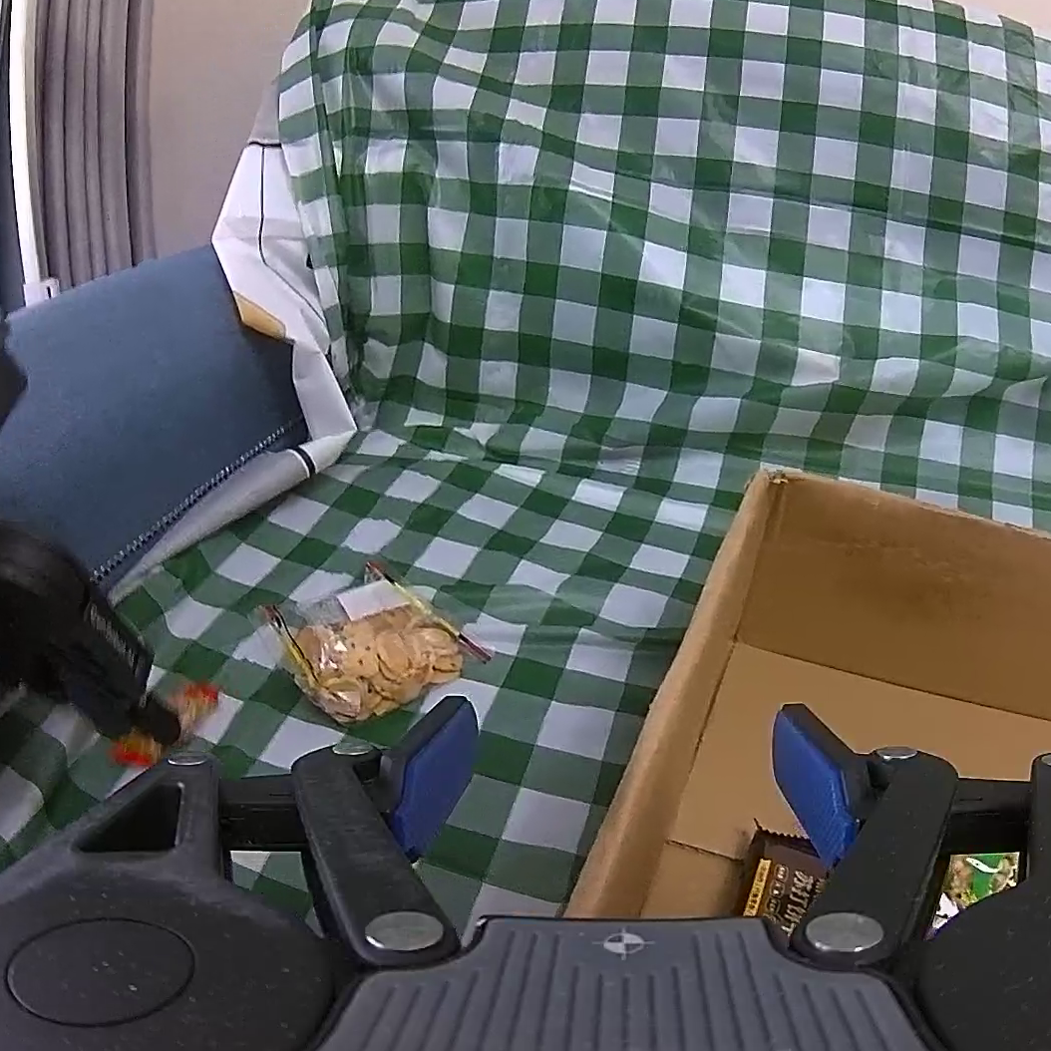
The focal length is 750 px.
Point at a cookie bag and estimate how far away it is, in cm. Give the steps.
Location: (374, 655)
Opposite edges: (354, 587), (403, 707)
Span in pixels = √((403 − 354)² + (707 − 587)²) = 130 px
Actual span ≈ 6.5 cm
Distance = focal length × actual span ÷ span in pixels = 750 × 6.5 ÷ 130 = 37.5 cm
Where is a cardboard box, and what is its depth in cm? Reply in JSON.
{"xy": [982, 600], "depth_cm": 32.6}
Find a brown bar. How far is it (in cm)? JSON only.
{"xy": [783, 879], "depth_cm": 24.3}
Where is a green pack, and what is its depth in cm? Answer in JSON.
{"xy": [977, 875], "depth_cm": 22.6}
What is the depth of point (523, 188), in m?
0.506
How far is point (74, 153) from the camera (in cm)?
63.7
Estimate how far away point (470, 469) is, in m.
0.546
